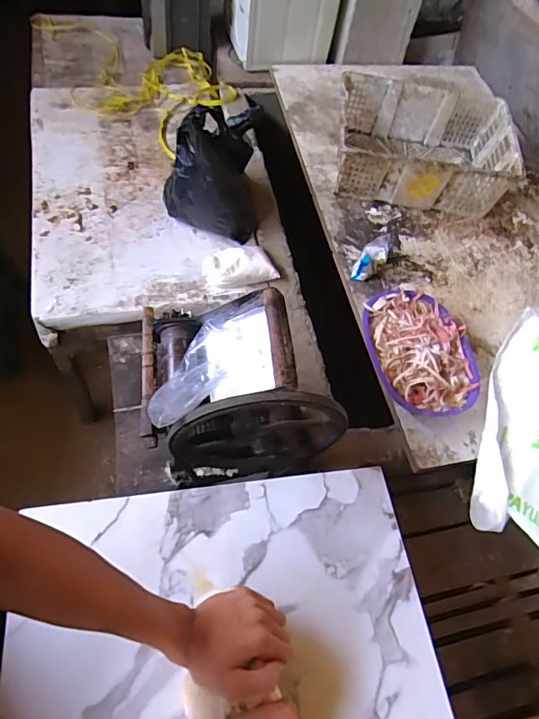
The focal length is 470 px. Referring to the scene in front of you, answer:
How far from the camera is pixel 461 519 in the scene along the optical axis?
1063 millimetres

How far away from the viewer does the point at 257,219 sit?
121.4 cm

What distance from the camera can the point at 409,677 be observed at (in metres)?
0.56

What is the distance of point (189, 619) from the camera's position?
1.587 feet

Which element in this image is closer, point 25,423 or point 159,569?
point 159,569

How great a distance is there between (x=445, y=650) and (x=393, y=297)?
0.72 metres

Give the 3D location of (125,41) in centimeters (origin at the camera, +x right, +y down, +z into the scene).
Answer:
(-53.2, -117.8, 175.3)

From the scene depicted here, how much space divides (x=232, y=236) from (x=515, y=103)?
1.20 metres

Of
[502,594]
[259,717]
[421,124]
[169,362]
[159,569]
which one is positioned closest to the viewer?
[259,717]

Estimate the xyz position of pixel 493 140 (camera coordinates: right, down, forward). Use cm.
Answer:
(64.7, -63.4, 137.4)

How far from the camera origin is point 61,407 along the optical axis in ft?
4.80

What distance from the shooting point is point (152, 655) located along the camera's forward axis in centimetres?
54.2

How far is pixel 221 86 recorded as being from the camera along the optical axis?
1.56 meters

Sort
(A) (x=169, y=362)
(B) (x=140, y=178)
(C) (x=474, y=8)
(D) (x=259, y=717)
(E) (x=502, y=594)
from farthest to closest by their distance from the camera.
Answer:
1. (C) (x=474, y=8)
2. (B) (x=140, y=178)
3. (E) (x=502, y=594)
4. (A) (x=169, y=362)
5. (D) (x=259, y=717)

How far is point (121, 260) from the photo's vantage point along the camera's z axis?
1135 millimetres

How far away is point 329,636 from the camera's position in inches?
22.60

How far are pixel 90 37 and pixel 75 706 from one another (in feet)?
5.93

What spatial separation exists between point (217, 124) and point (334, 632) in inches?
38.28

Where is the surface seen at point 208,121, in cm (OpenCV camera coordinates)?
(-12.9, -50.6, 100.4)

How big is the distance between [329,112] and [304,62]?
0.27 meters

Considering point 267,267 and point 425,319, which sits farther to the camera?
point 267,267

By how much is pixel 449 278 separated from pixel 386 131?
0.56 metres

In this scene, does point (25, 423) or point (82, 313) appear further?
point (25, 423)
